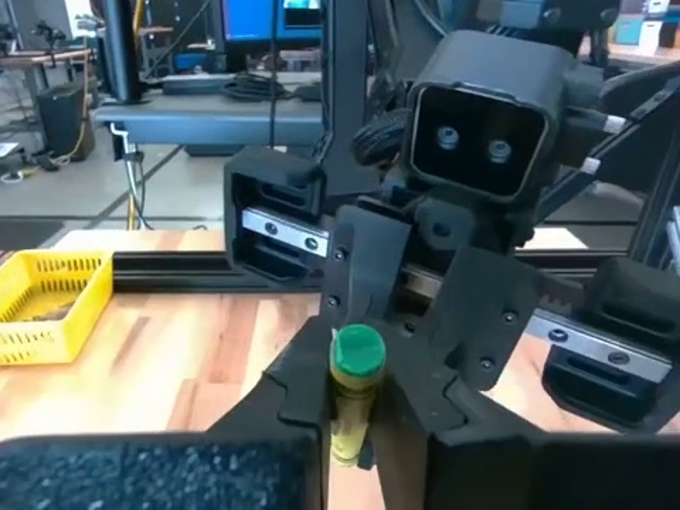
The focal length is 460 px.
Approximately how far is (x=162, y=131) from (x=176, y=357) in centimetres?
52.3

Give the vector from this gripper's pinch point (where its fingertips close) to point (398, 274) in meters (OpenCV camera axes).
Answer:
(0.019, -0.013, 0.059)

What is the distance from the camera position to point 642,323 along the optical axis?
0.529 ft

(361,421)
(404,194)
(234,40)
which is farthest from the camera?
(234,40)

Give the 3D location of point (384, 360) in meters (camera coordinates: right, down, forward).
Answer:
(0.008, 0.019, 0.082)

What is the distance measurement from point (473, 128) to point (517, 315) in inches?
2.48

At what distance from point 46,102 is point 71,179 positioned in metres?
0.791

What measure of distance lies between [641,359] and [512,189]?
0.073m

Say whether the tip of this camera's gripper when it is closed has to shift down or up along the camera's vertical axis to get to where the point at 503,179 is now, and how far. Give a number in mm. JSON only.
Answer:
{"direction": "up", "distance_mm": 45}

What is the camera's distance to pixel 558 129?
148 millimetres

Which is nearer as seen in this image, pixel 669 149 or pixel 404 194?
pixel 404 194

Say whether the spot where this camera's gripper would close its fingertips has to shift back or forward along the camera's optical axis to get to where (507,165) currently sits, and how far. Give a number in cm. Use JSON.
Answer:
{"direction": "forward", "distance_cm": 4.3}

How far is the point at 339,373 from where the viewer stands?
8.0cm

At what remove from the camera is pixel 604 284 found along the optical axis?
0.528ft

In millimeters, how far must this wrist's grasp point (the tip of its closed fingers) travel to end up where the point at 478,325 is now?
65

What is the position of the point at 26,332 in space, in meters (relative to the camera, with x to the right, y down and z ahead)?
(-0.278, 0.068, 0.383)

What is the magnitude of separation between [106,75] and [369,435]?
103.1 centimetres

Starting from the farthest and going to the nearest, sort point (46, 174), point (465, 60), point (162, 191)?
point (46, 174) > point (162, 191) > point (465, 60)

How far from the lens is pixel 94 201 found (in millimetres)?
2949

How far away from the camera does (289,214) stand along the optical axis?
20.3 cm

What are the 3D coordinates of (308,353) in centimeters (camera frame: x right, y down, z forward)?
(-0.6, 1.8, 8.4)

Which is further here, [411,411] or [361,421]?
[361,421]

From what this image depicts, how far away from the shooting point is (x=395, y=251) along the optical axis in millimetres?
164

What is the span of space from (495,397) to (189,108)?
689mm

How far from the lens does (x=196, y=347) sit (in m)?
0.446

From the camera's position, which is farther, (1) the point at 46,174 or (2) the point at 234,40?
(1) the point at 46,174

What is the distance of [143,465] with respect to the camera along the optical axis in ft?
0.111
